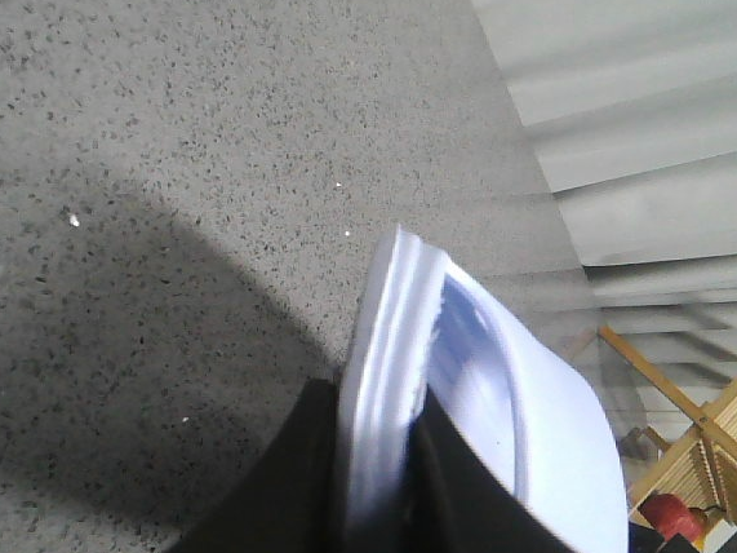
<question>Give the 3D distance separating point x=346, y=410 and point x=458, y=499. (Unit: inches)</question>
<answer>approx 1 in</answer>
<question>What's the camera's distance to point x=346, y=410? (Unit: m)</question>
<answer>Looks like 0.10 m.</answer>
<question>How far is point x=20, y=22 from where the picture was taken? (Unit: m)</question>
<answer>That's 0.19 m.</answer>
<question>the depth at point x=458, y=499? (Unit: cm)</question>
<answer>I'd say 8 cm.</answer>
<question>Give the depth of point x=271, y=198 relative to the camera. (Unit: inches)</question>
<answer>Roughly 12 in.</answer>
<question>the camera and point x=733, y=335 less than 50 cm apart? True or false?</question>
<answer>False.</answer>
